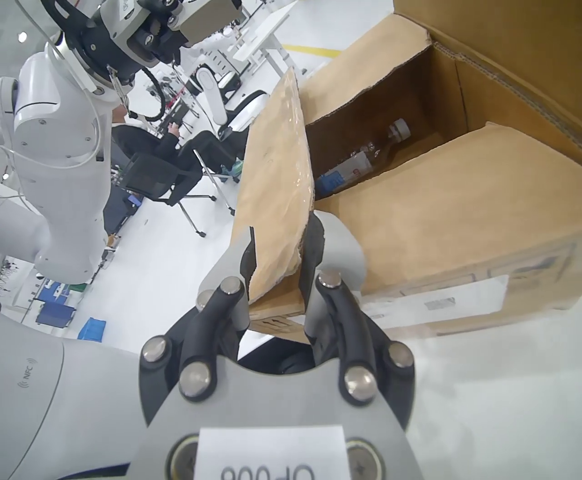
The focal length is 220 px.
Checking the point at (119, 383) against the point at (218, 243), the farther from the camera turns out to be the point at (218, 243).
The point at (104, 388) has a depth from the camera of 310 millimetres.
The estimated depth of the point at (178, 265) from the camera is 2148 millimetres.
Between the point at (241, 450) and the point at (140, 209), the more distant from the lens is the point at (140, 209).
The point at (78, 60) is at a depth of 180 millimetres.
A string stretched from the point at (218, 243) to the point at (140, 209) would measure 3183 millimetres.
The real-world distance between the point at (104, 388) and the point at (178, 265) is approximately 1993 millimetres.
